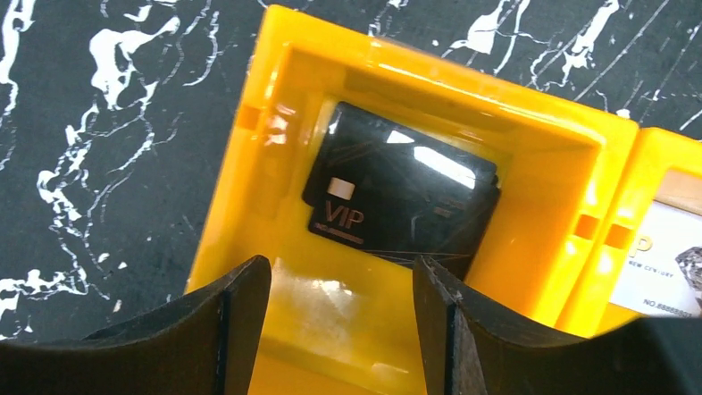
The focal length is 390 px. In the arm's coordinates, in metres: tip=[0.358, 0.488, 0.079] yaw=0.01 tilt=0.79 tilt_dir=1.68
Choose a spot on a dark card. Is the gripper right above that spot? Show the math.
Dark card: at (400, 194)
Going straight down, the gripper lands at: (350, 243)
Offset right in the picture ~ 0.025 m
Offset up in the picture ~ 0.026 m
Picture right, in the arm's axes = (cos(yaw), sin(yaw)) = (cos(0.01), sin(0.01)) = (1.000, 0.010)
Picture up, in the arm's axes = (-sin(yaw), cos(yaw)) = (-0.010, 1.000)
Move = offset right * picture right + offset up * picture up = 0.025 * (1.000, 0.010) + 0.026 * (-0.010, 1.000) = (0.025, 0.026) m
Target = tip + move = (0.358, 0.488) + (0.025, 0.026) = (0.383, 0.514) m
Distance to move = sqrt(0.025**2 + 0.026**2) = 0.036 m
Lined up (within 0.02 m)? 0.036 >= 0.02, so no
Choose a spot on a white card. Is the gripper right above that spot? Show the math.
White card: at (676, 261)
Going straight down, the gripper lands at: (350, 243)
Offset right in the picture ~ 0.163 m
Offset up in the picture ~ -0.008 m
Picture right, in the arm's axes = (cos(yaw), sin(yaw)) = (cos(0.01), sin(0.01)) = (1.000, 0.010)
Picture up, in the arm's axes = (-sin(yaw), cos(yaw)) = (-0.010, 1.000)
Move = offset right * picture right + offset up * picture up = 0.163 * (1.000, 0.010) + (-0.008) * (-0.010, 1.000) = (0.163, -0.006) m
Target = tip + move = (0.358, 0.488) + (0.163, -0.006) = (0.521, 0.482) m
Distance to move = sqrt(0.163**2 + (-0.006)**2) = 0.163 m
Lined up (within 0.02 m)? 0.163 >= 0.02, so no
